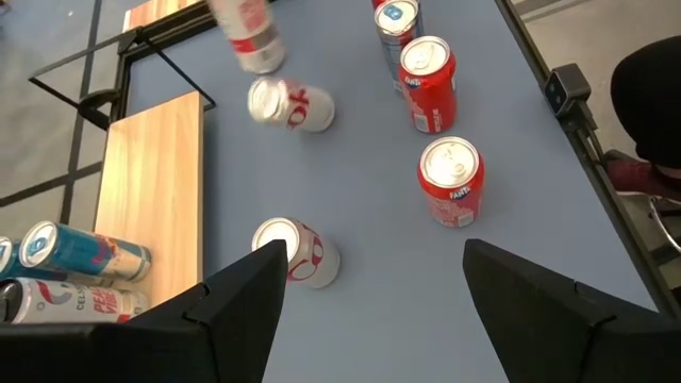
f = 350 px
- In the camera image, if the gripper moves a little to the left, is it moving toward or away from the white can at pixel x=289, y=104?
= toward
- Starting at the red can at pixel x=427, y=57 in the picture, which horizontal direction leads away from the white can at pixel x=289, y=104, left or right?
= right
- If the robot exchanged the positions of the red can at pixel x=427, y=57 and the slim can at pixel x=65, y=249, would the slim can at pixel x=65, y=249 appear on the left or right of the red can at pixel x=427, y=57?
= right
